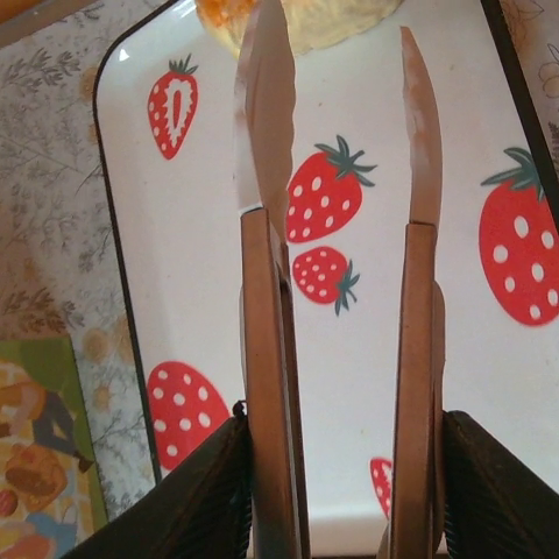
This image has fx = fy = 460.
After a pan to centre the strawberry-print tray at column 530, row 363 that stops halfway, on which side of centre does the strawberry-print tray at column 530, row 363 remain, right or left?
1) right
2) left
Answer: 1) right
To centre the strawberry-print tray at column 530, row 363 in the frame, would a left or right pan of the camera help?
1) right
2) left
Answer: 1) right
